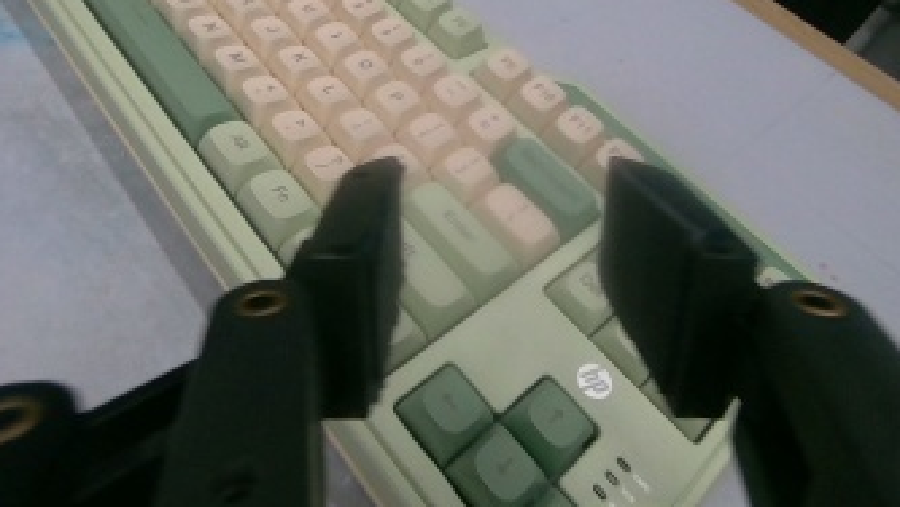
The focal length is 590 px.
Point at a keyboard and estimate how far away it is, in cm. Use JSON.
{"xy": [281, 60], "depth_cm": 20.6}
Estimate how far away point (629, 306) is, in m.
0.092
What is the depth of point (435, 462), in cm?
14.0
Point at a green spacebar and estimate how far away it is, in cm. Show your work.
Pixel: (179, 82)
Endpoints: (122, 48), (161, 19)
Apparent size = √((161 - 122)² + (48 - 19)²) = 49 px
Real size ≈ 1.7 cm
Distance = focal length × real size / apparent size = 590 × 1.7 / 49 = 20.5 cm
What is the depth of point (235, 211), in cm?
17.1
